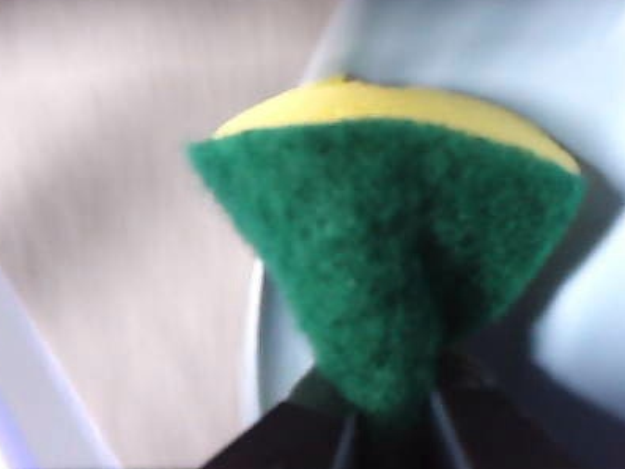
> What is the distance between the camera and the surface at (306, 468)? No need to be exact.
3 inches
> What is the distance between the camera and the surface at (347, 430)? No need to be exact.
4 inches
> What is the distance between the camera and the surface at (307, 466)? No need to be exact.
3 inches
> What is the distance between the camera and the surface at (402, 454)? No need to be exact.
4 inches
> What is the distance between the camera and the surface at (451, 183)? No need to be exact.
4 inches
